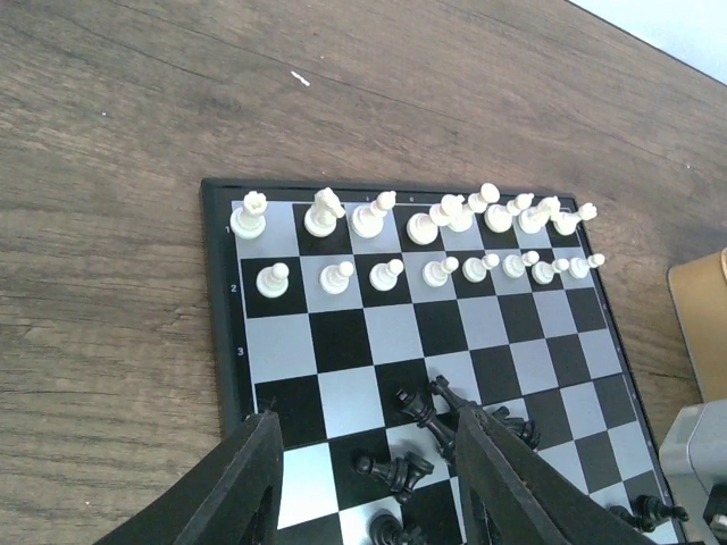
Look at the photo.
From where this photo was taken, how far away is the surface at 431,90?
Options: 13.8 inches | 26.1 inches
Answer: 13.8 inches
Quick one: depth of the surface at 178,251?
Options: 38.6 inches | 9.1 inches | 4.4 inches | 18.8 inches
Answer: 9.1 inches
I'm trying to tell which is farther from the camera, the surface at 314,259 or the surface at 67,376.
Options: the surface at 314,259 | the surface at 67,376
Answer: the surface at 314,259
Give me the range from the camera to the surface at 445,274.
Options: 20.1 inches | 10.4 inches | 5.4 inches | 2.8 inches
Answer: 10.4 inches
